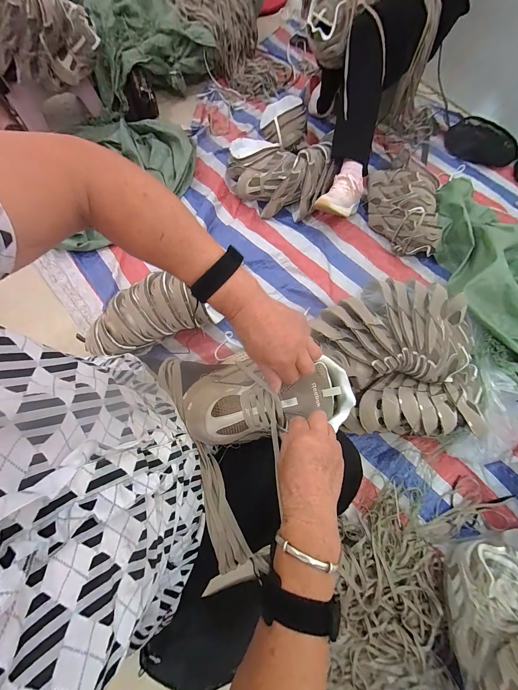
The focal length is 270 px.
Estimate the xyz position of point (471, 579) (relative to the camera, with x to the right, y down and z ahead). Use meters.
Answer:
(0.451, 0.498, 0.582)

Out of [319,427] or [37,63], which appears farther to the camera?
[37,63]

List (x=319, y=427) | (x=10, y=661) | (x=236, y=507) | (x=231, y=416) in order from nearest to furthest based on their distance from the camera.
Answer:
(x=10, y=661), (x=319, y=427), (x=231, y=416), (x=236, y=507)

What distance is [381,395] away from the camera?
68.2 centimetres

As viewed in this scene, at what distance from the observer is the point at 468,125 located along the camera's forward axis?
115.6 centimetres

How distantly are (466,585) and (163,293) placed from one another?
0.961 m

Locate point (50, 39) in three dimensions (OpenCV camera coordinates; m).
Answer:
(-0.629, -0.921, 0.827)

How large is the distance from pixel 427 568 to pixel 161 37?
1.959 metres

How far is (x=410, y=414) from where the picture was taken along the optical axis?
628 mm

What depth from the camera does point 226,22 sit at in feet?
3.722

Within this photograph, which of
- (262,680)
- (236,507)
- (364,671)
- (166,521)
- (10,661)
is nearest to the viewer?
(10,661)

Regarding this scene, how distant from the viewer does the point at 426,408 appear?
632 millimetres

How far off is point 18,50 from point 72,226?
108.8 centimetres

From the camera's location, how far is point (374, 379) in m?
0.707

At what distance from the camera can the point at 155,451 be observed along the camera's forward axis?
0.288 metres

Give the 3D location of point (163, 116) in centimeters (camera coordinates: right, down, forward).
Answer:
(-39.7, -95.7, 114.6)

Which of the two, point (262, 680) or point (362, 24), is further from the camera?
point (362, 24)

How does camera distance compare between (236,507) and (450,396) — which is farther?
(450,396)

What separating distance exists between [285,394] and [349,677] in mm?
730

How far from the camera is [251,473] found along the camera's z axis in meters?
0.428

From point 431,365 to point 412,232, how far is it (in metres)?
0.507

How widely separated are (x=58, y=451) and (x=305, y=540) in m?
0.221

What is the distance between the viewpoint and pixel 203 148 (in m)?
1.160
